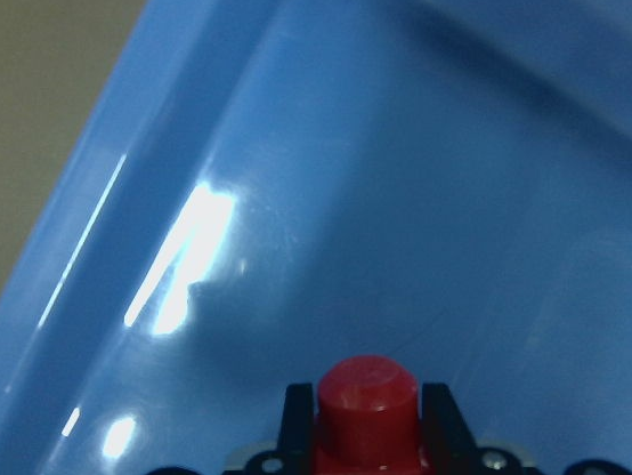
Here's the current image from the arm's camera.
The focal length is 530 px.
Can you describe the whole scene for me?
The camera looks down into a shiny blue tray or bin, with bright light reflecting off its surface on the left. A red, rounded piece sits between black gripper parts at the bottom edge. A plain brownish surface shows in the top left corner.
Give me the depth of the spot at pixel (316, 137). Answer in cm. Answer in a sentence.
The spot at pixel (316, 137) sits about 16.0 centimetres away.
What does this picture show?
It shows a close view of a glossy blue tray with a red rounded piece between black gripper parts at the bottom.
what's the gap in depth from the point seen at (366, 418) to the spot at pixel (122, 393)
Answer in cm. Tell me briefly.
by 4.4 centimetres
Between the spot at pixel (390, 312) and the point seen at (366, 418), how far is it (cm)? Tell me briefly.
5.1 centimetres or so.
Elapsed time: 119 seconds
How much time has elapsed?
119 seconds
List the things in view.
Blue tray, red rounded piece, black gripper parts, brownish surface
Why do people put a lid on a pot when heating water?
A lid traps heat and steam, so the water boils faster.
